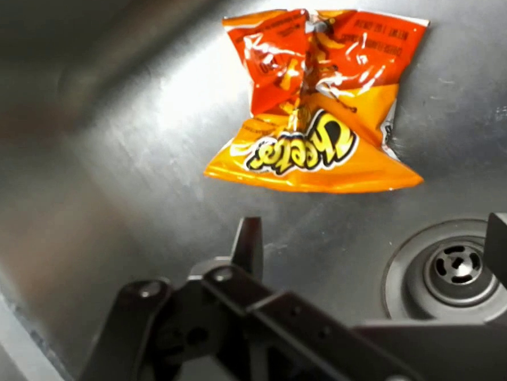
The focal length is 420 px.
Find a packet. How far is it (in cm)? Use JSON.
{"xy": [326, 57], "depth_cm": 24.1}
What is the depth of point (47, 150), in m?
0.26
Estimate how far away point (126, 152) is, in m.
0.30
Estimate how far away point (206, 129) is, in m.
0.29
